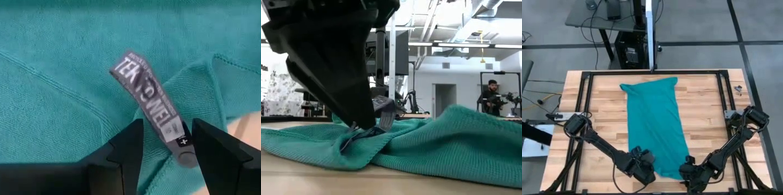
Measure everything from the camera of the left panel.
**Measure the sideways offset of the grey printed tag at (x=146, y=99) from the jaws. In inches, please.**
Left 0.6 inches

